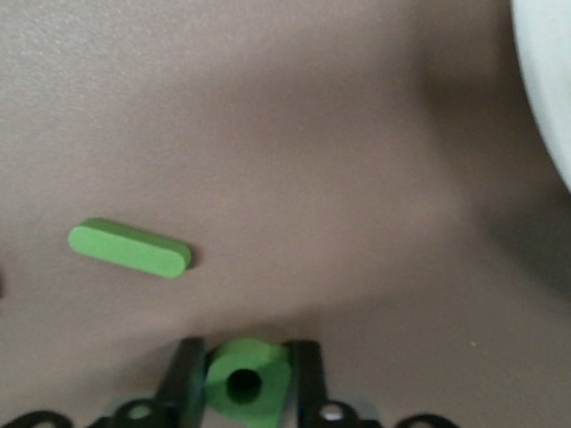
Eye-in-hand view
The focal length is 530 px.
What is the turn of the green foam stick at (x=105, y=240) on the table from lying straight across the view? Around 17°
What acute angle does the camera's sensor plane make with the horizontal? Around 17°
